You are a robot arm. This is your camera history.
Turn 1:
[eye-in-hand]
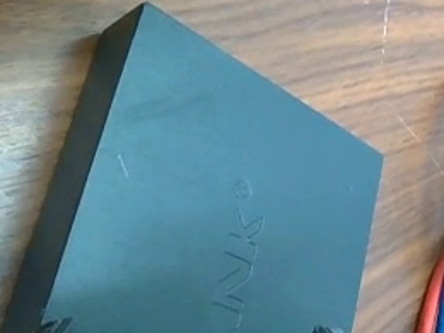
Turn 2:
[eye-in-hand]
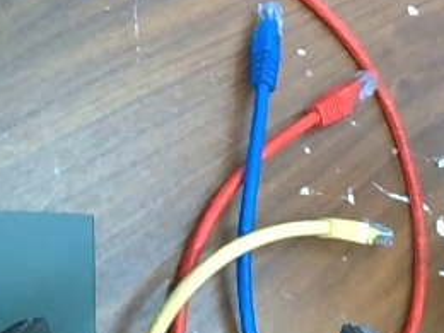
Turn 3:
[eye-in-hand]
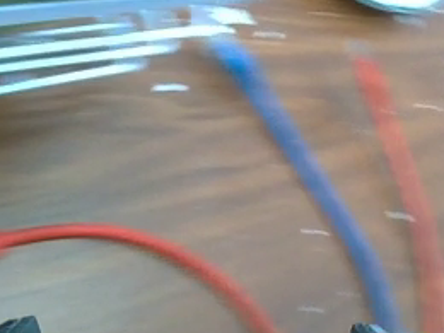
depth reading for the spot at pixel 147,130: 35.7 cm
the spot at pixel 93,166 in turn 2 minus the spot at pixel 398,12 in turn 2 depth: -9.7 cm
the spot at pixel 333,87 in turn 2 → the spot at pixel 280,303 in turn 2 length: 10.9 cm
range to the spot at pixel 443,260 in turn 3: 45.7 cm
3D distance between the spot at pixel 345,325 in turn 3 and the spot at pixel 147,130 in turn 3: 16.0 cm
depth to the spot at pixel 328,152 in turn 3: 43.0 cm
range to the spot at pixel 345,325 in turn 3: 38.4 cm
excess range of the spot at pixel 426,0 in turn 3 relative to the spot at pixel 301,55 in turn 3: 7.2 cm
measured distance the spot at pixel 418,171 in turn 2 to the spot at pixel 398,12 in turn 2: 8.6 cm
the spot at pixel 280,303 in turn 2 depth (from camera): 28.6 cm
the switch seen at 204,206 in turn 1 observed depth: 18.0 cm
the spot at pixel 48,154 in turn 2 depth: 25.6 cm
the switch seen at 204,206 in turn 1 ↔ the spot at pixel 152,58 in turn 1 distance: 4.1 cm
